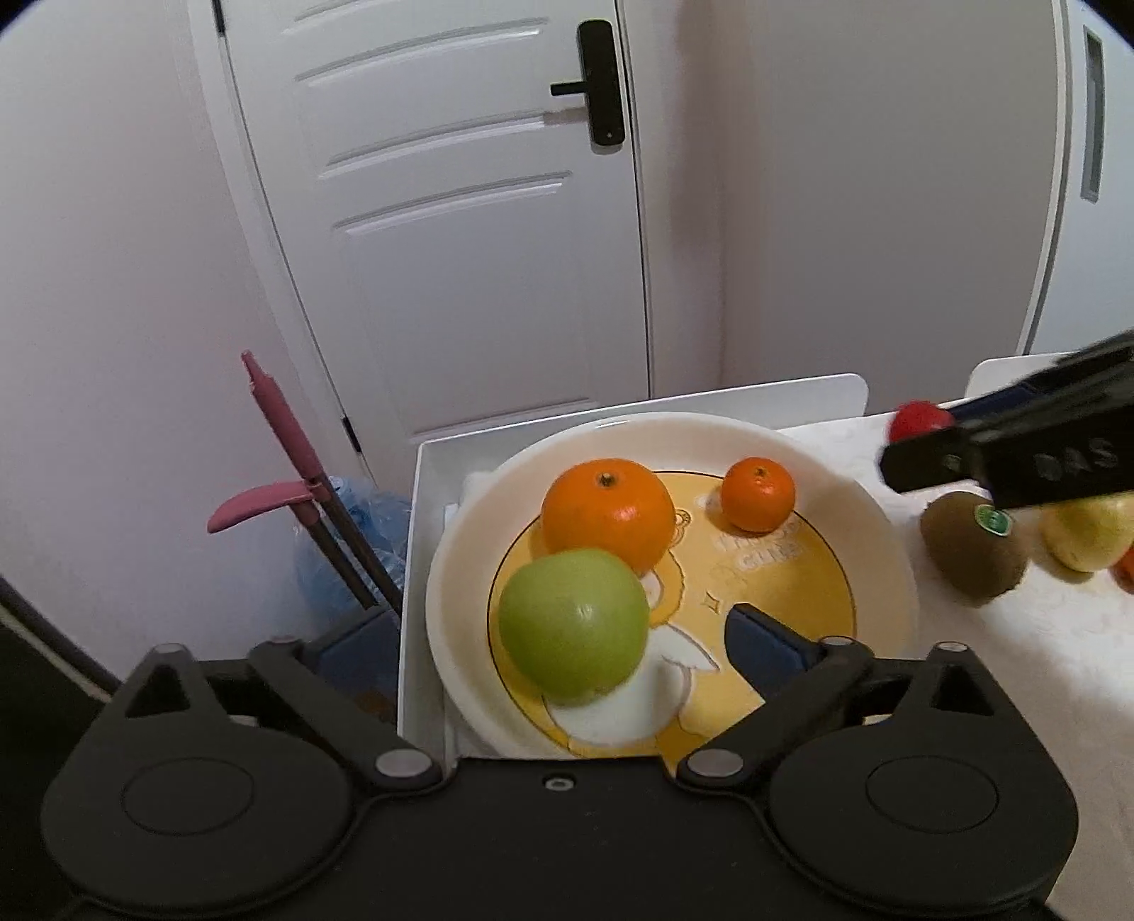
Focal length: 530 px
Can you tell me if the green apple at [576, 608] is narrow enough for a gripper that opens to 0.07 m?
Yep.

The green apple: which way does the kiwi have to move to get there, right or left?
Left.

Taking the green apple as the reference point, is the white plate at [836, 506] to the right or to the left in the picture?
Right.

